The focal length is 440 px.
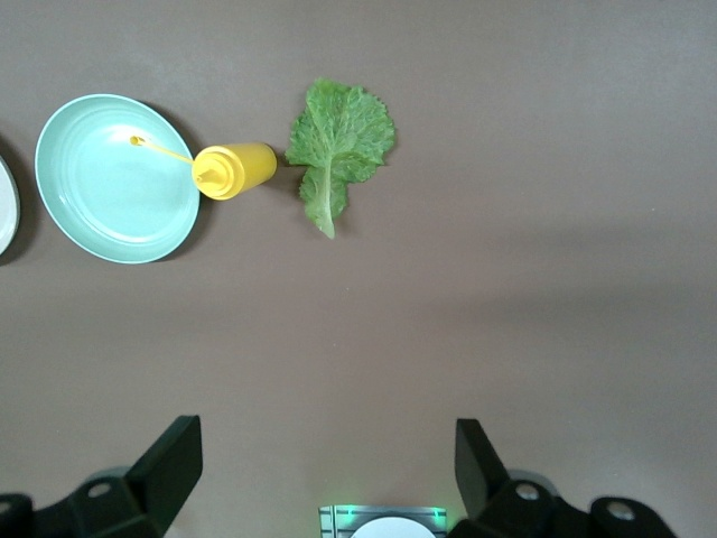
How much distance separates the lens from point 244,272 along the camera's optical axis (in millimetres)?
564

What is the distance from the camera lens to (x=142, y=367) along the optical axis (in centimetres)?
61.6

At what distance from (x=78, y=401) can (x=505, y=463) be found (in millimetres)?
638

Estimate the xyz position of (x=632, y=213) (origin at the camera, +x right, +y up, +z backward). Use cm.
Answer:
(32.4, 6.9, -51.4)

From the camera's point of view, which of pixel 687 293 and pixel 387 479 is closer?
pixel 687 293

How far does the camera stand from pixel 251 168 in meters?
0.422

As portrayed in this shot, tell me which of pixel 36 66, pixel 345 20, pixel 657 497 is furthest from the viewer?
pixel 657 497

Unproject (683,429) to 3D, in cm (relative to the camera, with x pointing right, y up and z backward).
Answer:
(44.9, -22.1, -59.8)

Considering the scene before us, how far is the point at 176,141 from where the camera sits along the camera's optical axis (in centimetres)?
49.8

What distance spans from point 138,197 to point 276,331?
0.242 m

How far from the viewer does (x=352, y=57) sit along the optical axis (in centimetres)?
48.1

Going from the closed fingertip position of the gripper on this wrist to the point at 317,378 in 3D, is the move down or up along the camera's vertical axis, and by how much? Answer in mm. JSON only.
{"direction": "down", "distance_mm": 90}

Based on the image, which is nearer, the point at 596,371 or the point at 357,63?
the point at 357,63

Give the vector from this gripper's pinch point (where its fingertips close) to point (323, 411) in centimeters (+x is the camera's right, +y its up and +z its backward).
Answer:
(-4.4, -14.3, -45.8)

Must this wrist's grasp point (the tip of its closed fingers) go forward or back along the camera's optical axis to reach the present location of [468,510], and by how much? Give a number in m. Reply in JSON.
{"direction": "back", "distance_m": 0.034}

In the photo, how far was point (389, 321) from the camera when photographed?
0.574 meters

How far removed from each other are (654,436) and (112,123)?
0.821 meters

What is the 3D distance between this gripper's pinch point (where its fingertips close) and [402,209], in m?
0.394

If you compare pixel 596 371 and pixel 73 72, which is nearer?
pixel 73 72

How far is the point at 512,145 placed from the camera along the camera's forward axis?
1.636 feet

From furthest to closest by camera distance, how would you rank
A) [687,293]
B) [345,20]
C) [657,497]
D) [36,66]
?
[657,497] > [687,293] > [36,66] > [345,20]

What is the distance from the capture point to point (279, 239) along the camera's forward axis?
549 mm

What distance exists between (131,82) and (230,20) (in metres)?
0.137

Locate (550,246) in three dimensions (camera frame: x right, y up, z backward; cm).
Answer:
(23.3, 3.1, -53.2)

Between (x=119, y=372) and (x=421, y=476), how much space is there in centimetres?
46.9

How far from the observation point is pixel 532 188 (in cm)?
51.2

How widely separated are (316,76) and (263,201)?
6.21 inches
